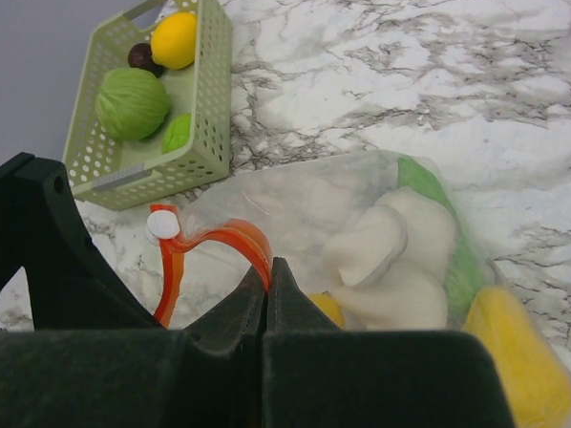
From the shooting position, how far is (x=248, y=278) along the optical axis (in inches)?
4.67

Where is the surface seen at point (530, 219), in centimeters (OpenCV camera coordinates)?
(19.6, 0.4, 29.6)

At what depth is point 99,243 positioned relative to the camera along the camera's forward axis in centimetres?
51.5

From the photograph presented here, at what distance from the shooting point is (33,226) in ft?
0.517

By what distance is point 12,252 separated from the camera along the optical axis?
0.523 ft

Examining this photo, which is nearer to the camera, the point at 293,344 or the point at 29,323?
the point at 293,344

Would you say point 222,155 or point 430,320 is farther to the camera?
point 222,155

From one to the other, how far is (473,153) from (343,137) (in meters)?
0.129

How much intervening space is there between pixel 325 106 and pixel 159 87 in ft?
0.753

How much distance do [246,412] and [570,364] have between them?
11.37 inches

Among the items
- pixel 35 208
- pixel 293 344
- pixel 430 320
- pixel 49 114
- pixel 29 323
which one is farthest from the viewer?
pixel 49 114

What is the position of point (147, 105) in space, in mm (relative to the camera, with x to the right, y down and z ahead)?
(-179, -141, 487)

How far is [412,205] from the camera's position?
26.3 centimetres

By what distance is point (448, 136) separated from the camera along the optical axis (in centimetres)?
35.0

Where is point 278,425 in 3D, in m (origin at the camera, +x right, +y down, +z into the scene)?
(-0.001, 0.016, 0.029)

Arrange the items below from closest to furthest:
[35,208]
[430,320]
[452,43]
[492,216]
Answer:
[35,208] → [430,320] → [492,216] → [452,43]

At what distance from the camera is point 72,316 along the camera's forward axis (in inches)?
7.11

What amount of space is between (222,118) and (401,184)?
25.4 centimetres

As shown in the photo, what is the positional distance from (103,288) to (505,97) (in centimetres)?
35.9

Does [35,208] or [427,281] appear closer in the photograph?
[35,208]

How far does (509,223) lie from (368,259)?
138mm

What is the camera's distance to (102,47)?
0.565 meters

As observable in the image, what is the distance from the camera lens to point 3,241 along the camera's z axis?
0.151 m
